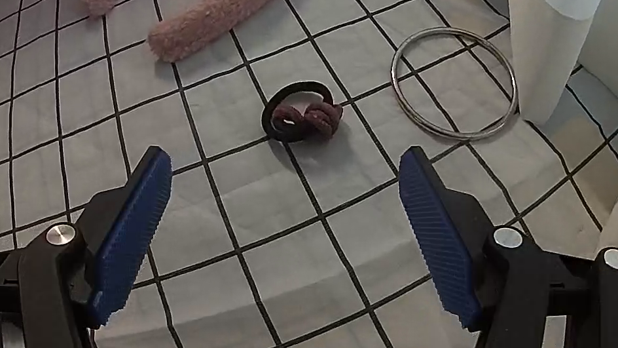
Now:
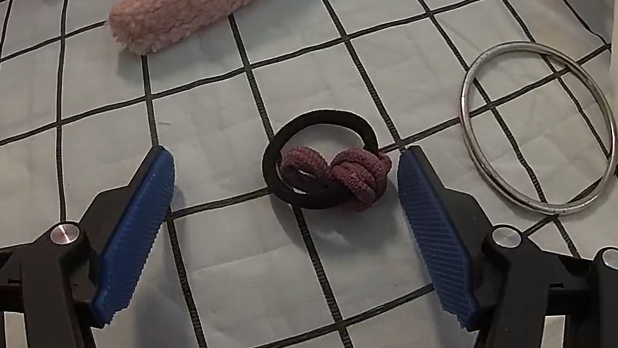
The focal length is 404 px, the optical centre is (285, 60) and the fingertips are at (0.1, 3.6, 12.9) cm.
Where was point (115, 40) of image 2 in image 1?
[152, 54]
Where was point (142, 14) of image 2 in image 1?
[172, 33]
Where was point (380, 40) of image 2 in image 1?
[334, 36]
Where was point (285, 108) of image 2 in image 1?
[273, 85]
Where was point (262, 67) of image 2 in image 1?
[256, 62]
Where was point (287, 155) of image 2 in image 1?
[276, 111]
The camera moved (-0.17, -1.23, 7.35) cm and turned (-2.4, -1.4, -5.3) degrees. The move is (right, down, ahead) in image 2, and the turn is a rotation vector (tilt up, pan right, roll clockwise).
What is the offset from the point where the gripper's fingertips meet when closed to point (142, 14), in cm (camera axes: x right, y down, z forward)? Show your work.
Match in image 1: (172, 33)
Lens distortion: small
With the camera's turn undone = (172, 33) rotated by (2.4, 1.4, 5.3) degrees = (186, 6)
Shift in x = 186 − 142 = 44 px
Pixels from centre = 186 − 285 = -99 px
Depth = (focal length × move right − pixels from centre × move ahead) ÷ shift = (404 × (-0.17) − (-99) × 7.35) ÷ 44 = (-68.68 − (-727.65)) ÷ 44 = 658.97 ÷ 44 = 15.0 cm
Right of the camera ≈ -5.6 cm
Down from the camera ≈ -1.8 cm
Offset = (right, down, depth) − fingertips = (-5.6, -1.8, 15.0) − (0.1, 3.6, 12.9) = (-5.7, -5.4, 2.1) cm
Is that point where the fingertips would close? no
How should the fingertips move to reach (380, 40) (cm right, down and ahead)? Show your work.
Match in image 1: (334, 36)
Lens distortion: small
With the camera's turn undone = (334, 36) rotated by (2.4, 1.4, 5.3) degrees = (347, 24)
Shift in x = 347 − 380 = -33 px
Pixels from centre = 347 − 285 = 62 px
Depth = (focal length × move right − pixels from centre × move ahead) ÷ shift = (404 × (-0.17) − 62 × 7.35) ÷ (-33) = (-68.68 − 455.7) ÷ (-33) = -524.38 ÷ (-33) = 15.9 cm
Right of the camera = (x − centre x) × depth ÷ focal length = (380 − 285) × 15.9 ÷ 404 = 3.7 cm
Down from the camera = (y − centre y) × depth ÷ focal length = (40 − 60) × 15.9 ÷ 404 = -0.8 cm
Offset = (right, down, depth) − fingertips = (3.7, -0.8, 15.9) − (0.1, 3.6, 12.9) = (3.6, -4.4, 3.0) cm
Is that point where the fingertips would close? no
